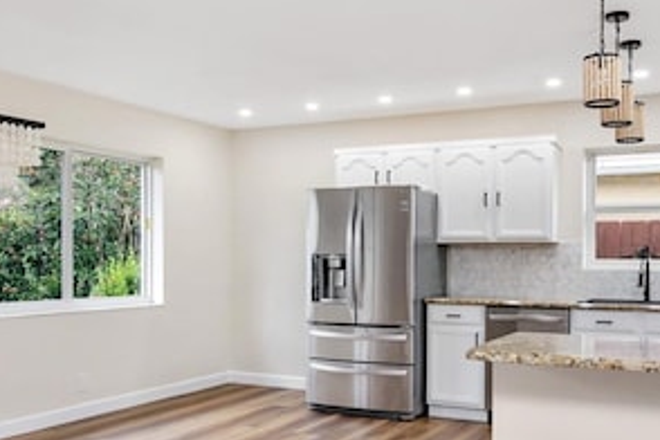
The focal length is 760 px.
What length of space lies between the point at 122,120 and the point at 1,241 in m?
1.43

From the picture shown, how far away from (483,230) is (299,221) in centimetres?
184

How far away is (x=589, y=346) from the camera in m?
2.58

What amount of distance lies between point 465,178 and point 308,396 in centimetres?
216

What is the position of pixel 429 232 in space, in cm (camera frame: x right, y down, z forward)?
(80, 10, 606)

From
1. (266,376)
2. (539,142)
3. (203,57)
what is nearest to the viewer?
(203,57)

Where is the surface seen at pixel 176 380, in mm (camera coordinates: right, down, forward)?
(-1330, 1399, 6586)

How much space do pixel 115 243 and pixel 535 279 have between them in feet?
11.2

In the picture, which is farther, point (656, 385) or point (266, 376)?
point (266, 376)

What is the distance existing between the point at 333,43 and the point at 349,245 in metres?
1.94

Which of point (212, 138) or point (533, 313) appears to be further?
point (212, 138)

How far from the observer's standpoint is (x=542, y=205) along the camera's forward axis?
19.0ft

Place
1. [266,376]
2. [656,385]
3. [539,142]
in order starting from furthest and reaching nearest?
1. [266,376]
2. [539,142]
3. [656,385]

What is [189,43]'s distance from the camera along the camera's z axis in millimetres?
4490

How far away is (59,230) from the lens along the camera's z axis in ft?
18.9

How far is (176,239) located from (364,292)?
183 cm

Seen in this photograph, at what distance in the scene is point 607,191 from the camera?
6.01 meters

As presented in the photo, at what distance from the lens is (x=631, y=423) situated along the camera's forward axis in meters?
2.46

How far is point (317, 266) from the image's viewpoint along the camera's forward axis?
6.13m

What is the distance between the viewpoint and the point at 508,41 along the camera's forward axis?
4.38m

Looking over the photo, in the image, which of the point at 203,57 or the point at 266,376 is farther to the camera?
the point at 266,376

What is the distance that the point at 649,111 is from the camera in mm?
5693

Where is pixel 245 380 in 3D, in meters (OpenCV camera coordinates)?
(-0.79, 1.53, 7.17)
